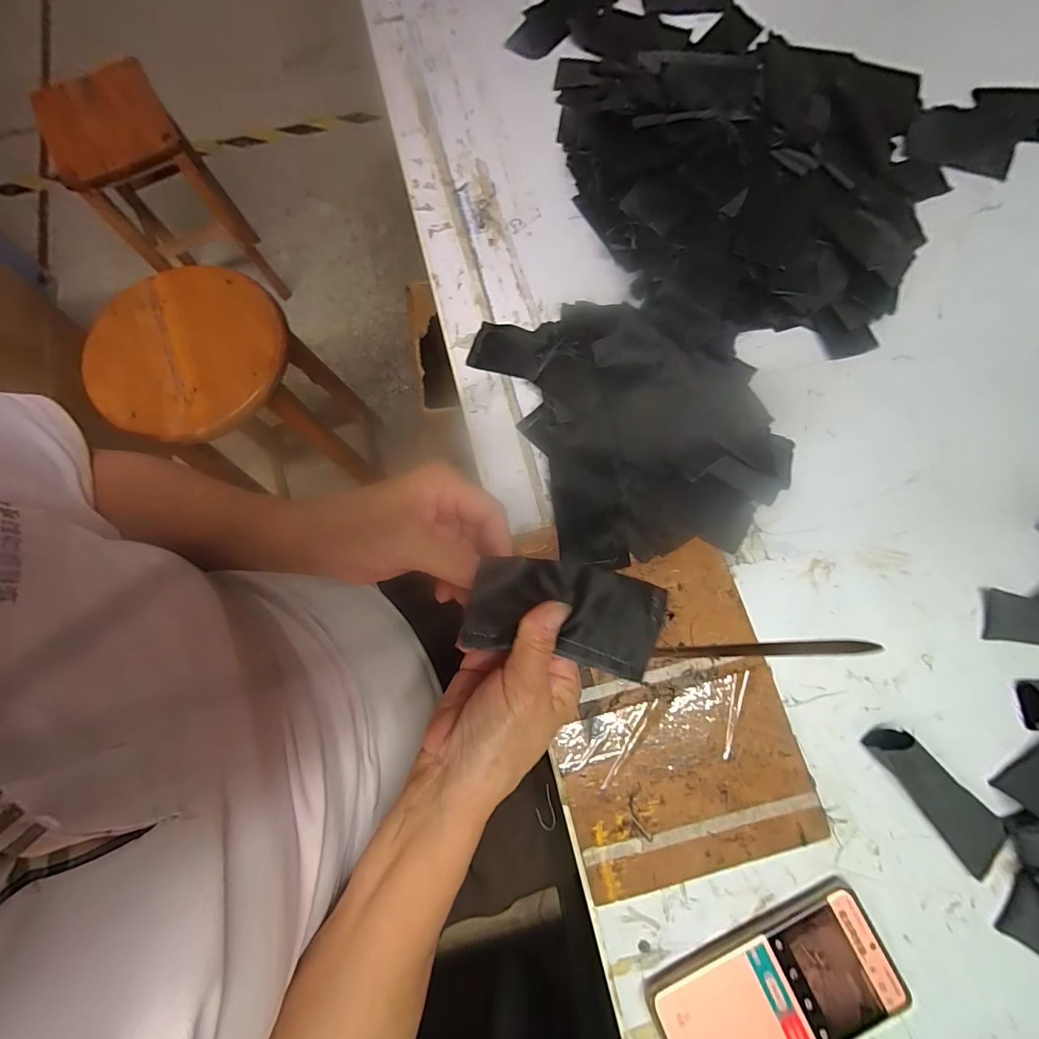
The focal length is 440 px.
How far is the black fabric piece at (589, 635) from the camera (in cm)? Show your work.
Edges: (468, 595), (661, 631)
True span ≈ 10.6 cm
Span in pixels = √((661 - 468)² + (631 - 595)²) = 196 px
Distance from the camera = focal length · true span / span in pixels = 440 · 10.6 / 196 = 23.8 cm
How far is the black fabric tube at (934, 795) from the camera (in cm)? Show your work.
Edges: (877, 726), (992, 865)
True span ≈ 12.7 cm
Span in pixels = √((992 - 877)² + (865 - 726)²) = 180 px
Distance from the camera = focal length · true span / span in pixels = 440 · 12.7 / 180 = 31.0 cm
